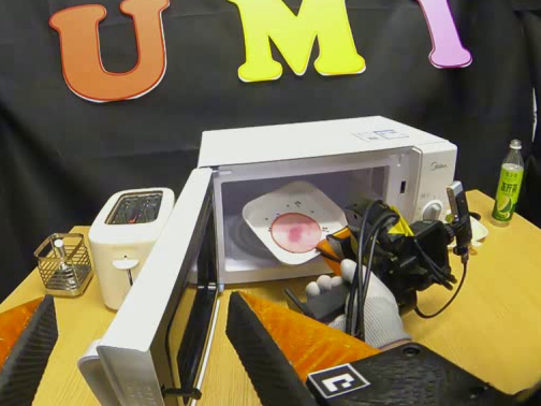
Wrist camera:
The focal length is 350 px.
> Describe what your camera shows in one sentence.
A white microwave stands open on a wooden table with a plate being held at its opening by a gloved hand with a cabled device, next to a toaster, a wire basket and a green bottle, with colourful letters on a black curtain behind.
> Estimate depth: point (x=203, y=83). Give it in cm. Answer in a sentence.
Its depth is about 76.7 centimetres.
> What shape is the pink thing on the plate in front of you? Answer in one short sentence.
The pink thing on the plate is round.
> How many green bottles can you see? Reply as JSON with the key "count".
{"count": 1}
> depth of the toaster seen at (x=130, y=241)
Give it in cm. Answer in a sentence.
The camera is 43.4 centimetres from the toaster seen at (x=130, y=241).
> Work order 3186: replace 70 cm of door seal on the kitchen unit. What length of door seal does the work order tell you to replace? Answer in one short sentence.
The work order says to replace 70 cm of door seal.
